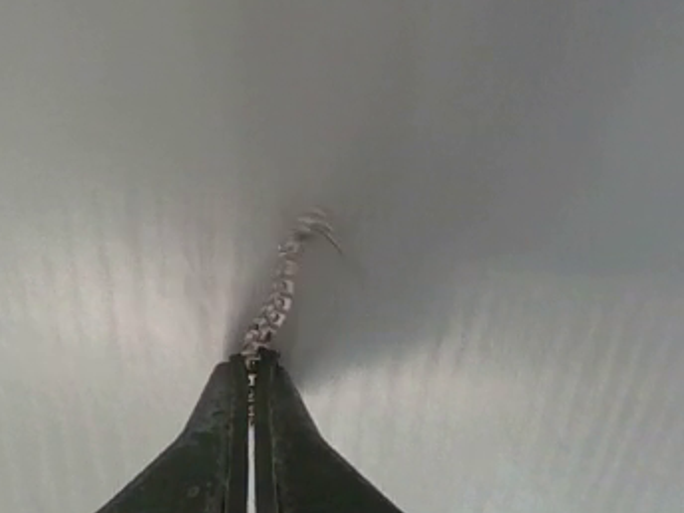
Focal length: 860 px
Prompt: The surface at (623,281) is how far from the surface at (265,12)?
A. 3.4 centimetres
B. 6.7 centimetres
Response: B. 6.7 centimetres

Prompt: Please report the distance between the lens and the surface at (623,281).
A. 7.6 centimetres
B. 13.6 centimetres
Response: B. 13.6 centimetres

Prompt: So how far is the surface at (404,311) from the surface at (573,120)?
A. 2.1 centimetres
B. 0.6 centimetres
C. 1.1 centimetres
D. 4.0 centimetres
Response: D. 4.0 centimetres

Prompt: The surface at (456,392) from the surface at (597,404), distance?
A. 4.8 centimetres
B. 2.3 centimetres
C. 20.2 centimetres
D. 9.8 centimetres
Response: B. 2.3 centimetres

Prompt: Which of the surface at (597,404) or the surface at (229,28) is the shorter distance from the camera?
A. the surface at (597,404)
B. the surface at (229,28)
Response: B. the surface at (229,28)

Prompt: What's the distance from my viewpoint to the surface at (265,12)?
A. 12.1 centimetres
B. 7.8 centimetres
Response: A. 12.1 centimetres

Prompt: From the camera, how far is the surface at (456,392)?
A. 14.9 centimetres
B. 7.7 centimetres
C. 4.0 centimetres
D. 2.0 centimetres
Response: A. 14.9 centimetres

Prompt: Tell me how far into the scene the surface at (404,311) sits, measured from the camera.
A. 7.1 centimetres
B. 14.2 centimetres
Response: B. 14.2 centimetres

